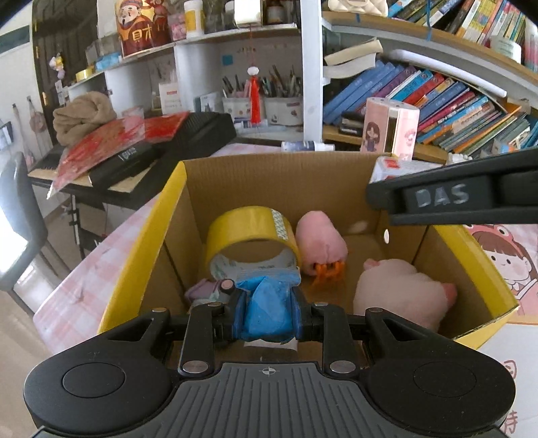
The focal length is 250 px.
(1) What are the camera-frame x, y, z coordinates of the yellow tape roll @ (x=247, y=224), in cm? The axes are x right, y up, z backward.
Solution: [-2.0, 0.7, -21.6]
